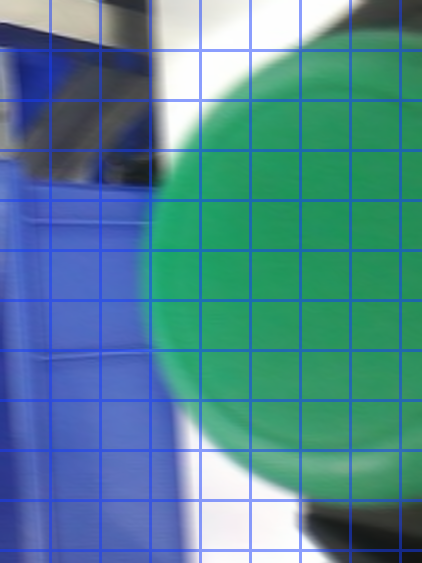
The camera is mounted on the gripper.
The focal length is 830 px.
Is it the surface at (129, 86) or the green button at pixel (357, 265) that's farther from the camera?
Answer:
Looks like the surface at (129, 86).
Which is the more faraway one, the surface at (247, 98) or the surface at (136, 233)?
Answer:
I'd go with the surface at (136, 233).
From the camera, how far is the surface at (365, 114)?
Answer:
Close to 7.8 cm.
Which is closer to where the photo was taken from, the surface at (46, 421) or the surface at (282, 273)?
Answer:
The surface at (282, 273), I think.
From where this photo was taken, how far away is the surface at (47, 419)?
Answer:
Roughly 56.2 cm from the viewpoint.
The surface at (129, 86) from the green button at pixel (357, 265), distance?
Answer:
~76.9 cm
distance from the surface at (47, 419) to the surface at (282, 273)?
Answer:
~50.4 cm
